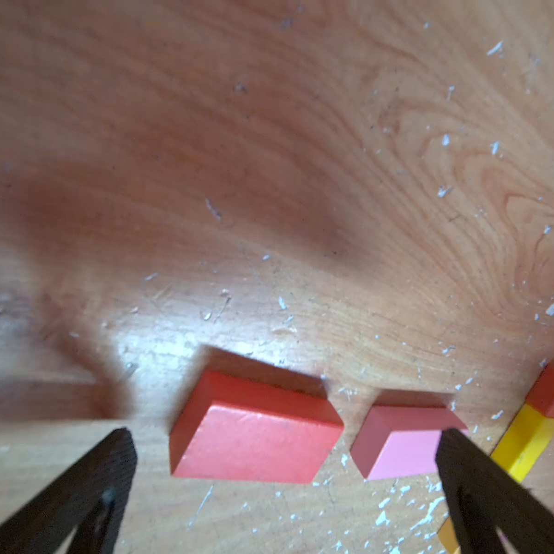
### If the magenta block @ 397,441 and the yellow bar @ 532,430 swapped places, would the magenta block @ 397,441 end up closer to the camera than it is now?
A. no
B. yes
A. no

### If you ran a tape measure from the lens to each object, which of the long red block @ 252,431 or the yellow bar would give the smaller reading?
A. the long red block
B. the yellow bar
A. the long red block

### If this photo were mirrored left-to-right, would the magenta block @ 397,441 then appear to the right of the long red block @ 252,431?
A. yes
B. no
B. no

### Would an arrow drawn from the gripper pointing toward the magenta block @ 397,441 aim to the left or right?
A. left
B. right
B. right

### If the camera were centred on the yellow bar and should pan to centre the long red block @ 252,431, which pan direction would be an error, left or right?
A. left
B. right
B. right

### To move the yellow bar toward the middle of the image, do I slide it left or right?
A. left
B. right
A. left

